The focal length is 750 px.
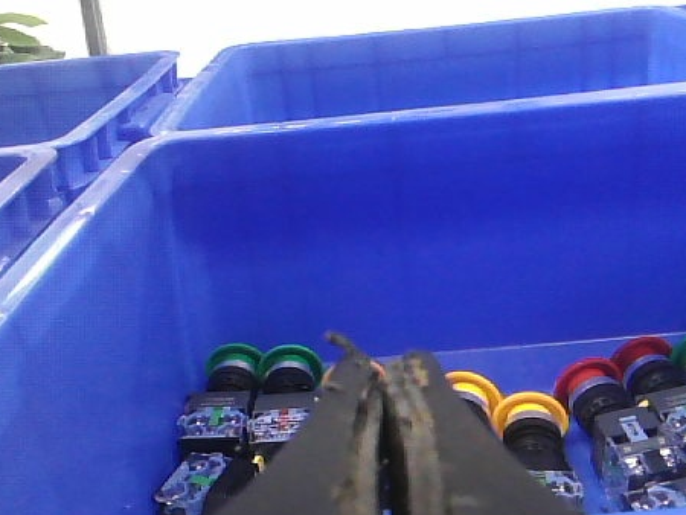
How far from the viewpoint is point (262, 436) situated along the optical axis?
0.382 metres

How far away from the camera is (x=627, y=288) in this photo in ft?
1.503

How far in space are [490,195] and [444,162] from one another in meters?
0.034

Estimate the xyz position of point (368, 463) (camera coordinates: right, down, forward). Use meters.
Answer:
(0.003, 0.022, 0.080)

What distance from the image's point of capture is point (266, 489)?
7.3 cm

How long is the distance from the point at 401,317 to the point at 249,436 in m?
0.125

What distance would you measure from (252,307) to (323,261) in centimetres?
5.3

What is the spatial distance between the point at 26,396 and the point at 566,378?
0.863 feet

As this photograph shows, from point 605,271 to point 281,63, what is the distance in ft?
1.246

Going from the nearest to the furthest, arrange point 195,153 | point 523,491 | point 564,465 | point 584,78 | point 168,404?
point 523,491 < point 564,465 < point 168,404 < point 195,153 < point 584,78

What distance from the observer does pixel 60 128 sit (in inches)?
29.12

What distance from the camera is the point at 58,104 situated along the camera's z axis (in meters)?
0.734

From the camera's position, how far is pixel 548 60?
0.674 m

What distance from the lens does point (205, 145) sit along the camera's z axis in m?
0.421

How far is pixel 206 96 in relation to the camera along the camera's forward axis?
57.0 cm

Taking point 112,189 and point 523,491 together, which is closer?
point 523,491

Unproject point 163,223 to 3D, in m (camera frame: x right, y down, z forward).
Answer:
(-0.098, -0.019, 0.417)

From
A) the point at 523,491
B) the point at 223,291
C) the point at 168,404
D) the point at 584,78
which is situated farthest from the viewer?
the point at 584,78

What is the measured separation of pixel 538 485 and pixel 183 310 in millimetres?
376

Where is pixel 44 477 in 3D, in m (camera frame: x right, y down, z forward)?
(-0.099, 0.073, 0.260)

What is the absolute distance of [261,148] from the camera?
0.421 meters

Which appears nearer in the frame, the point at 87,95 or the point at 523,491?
the point at 523,491

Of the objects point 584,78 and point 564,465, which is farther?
point 584,78
